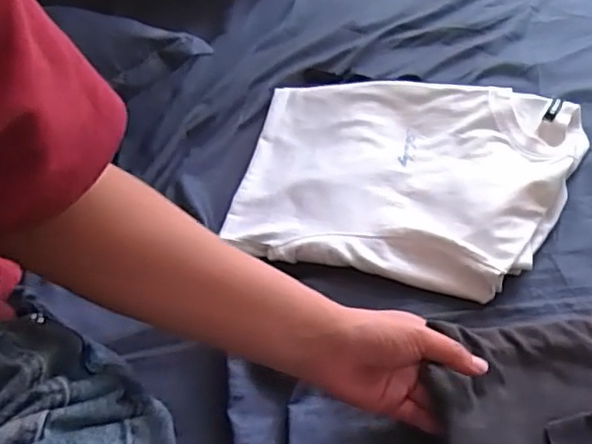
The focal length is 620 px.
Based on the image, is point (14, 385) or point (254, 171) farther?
point (254, 171)

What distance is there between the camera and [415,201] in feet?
2.058

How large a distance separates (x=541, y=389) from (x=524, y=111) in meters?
0.332

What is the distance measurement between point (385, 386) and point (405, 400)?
0.082 ft

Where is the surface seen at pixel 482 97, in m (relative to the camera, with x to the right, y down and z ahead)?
(0.217, -0.145, 0.685)

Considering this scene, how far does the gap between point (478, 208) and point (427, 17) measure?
1.210 ft

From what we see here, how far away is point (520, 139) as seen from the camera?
0.653 meters

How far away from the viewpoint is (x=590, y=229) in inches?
23.21

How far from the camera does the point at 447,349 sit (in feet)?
1.457

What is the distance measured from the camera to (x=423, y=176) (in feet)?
2.114

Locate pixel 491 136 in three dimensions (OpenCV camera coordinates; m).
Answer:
(0.219, -0.096, 0.661)

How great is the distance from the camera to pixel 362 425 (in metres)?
0.509

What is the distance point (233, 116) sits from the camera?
765 millimetres

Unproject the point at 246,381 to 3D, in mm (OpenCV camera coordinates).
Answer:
(-37, 131, 537)

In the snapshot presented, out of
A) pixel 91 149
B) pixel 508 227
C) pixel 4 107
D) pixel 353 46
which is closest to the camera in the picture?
pixel 4 107

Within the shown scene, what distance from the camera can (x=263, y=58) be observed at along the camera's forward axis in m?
0.812

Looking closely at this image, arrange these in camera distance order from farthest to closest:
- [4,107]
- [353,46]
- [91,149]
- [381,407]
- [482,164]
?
[353,46], [482,164], [381,407], [91,149], [4,107]

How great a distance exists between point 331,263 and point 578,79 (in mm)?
402

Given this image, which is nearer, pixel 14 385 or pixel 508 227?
pixel 14 385

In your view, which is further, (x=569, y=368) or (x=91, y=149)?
(x=569, y=368)

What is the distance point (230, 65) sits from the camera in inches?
32.08

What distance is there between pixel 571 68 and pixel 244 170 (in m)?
0.428

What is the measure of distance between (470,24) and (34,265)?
636mm
